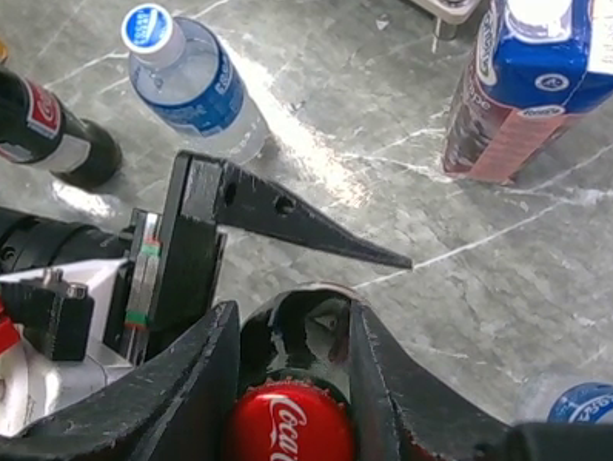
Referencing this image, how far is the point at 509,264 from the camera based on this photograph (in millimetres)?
502

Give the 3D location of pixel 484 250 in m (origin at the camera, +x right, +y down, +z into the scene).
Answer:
(0.149, 0.017, 0.506)

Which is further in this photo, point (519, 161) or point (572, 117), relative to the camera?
point (519, 161)

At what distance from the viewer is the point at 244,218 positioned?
0.214 metres

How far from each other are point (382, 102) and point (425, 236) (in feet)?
0.406

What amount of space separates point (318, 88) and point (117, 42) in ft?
0.641

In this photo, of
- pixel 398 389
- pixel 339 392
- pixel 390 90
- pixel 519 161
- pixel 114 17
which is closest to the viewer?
pixel 398 389

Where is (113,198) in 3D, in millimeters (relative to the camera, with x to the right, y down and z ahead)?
(-175, -29, 551)

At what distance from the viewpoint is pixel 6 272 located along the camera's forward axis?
22.6 centimetres

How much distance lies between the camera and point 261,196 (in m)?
0.219

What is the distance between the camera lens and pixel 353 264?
20.35 inches

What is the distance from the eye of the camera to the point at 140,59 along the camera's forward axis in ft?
1.145

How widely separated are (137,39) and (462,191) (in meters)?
0.296

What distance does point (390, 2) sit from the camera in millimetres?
544

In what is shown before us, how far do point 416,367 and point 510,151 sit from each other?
0.339 metres

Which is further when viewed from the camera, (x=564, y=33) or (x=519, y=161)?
(x=519, y=161)

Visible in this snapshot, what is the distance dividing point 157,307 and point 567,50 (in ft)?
0.741

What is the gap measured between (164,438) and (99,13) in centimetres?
58.4

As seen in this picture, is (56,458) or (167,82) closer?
(56,458)

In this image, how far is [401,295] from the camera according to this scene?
1.670 ft

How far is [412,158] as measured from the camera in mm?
523

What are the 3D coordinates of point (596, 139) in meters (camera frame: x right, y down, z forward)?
(0.245, -0.077, 0.507)

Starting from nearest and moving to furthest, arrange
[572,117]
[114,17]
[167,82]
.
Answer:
[572,117]
[167,82]
[114,17]
